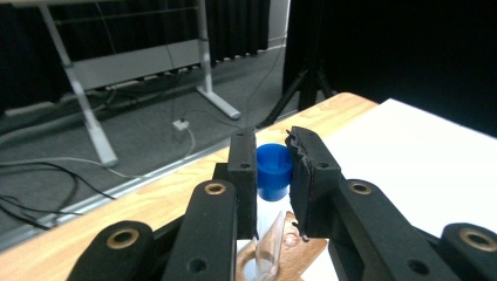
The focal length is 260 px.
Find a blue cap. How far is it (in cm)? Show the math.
Position in the image: (274, 165)
Edges: (274, 144), (274, 200)
Apparent size = 200 - 144 = 56 px
Real size ≈ 2.1 cm
Depth = focal length · real size / apparent size = 260 · 2.1 / 56 = 9.8 cm
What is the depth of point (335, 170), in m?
0.07
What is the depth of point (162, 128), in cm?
148.9
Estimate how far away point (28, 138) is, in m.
1.39
